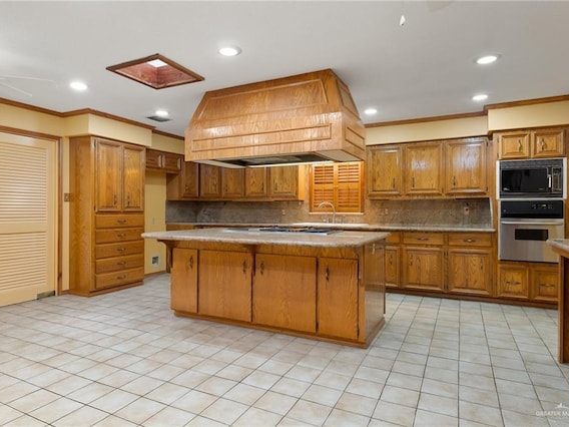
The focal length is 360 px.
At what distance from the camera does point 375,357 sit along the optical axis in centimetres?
292

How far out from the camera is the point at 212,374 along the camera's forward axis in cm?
258

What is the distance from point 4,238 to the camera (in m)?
4.29

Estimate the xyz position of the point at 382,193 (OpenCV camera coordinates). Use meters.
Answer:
(1.48, -0.30, 5.55)

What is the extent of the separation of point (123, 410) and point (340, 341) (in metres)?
1.79

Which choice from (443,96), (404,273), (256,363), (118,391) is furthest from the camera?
(404,273)

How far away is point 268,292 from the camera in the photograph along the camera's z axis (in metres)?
3.42

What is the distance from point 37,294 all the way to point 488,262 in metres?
5.95

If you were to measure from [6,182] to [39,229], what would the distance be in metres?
0.71

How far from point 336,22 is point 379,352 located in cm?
258

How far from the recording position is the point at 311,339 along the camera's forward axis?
10.8 feet

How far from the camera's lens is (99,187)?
492 cm

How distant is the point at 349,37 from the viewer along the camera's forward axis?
9.04 feet

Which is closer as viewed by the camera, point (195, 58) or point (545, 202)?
point (195, 58)

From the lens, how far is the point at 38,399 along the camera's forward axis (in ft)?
7.21

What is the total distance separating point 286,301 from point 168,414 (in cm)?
151

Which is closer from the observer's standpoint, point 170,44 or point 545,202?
point 170,44

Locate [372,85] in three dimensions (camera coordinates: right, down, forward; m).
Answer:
(0.92, -1.35, 3.83)

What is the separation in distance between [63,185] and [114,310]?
200 centimetres

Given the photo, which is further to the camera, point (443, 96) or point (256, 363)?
point (443, 96)

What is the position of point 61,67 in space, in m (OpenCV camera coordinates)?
(-2.08, -1.36, 3.29)

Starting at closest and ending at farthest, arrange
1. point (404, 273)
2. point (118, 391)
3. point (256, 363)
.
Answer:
point (118, 391), point (256, 363), point (404, 273)

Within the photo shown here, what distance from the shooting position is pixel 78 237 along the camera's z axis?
16.2 feet
